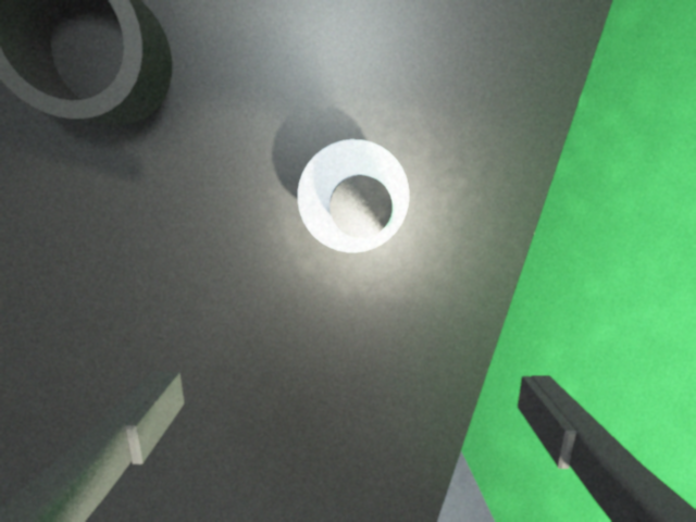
I need the approach-axis distance from the fingertips to the roll of tape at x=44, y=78. Report lengths in cm. Reply in plain English. Answer: Along the tool axis, the roll of tape sits beyond the tool tip by 19.3 centimetres.
How far into the scene is the bottle, counting from the camera in cm? Reply in plain English. Answer: The z-distance from the camera to the bottle is 16.6 centimetres.
Which way and how far, horizontally and vertically, to line the fingers up with the roll of tape in cm? Reply in plain English. Answer: To face the roll of tape head-on, the hand should translate 21.6 centimetres left and 11.5 centimetres up.
